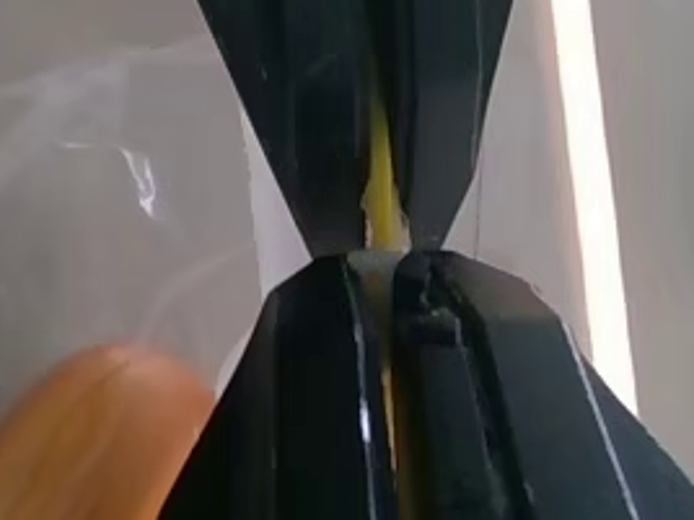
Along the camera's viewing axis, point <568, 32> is 399 mm out.
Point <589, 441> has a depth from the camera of 67 mm.
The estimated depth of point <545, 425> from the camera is 67 mm.
